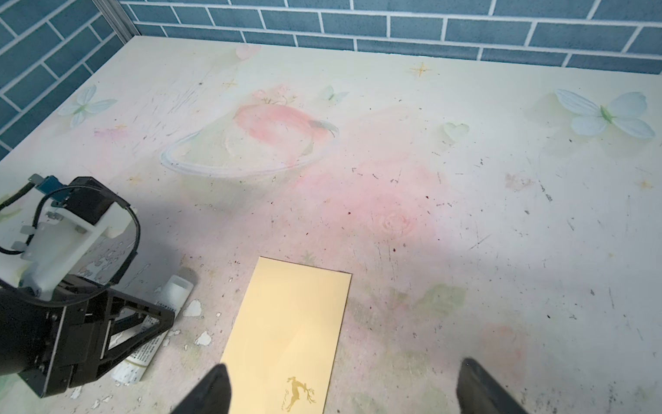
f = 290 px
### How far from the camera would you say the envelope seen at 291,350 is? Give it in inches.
11.3

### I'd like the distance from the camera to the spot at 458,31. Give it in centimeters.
46.5

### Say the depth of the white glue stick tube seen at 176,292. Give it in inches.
13.3

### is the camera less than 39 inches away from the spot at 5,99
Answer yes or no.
Yes.

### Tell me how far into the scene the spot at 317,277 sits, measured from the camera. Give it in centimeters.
32.1

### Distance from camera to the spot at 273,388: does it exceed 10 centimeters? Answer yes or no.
Yes.

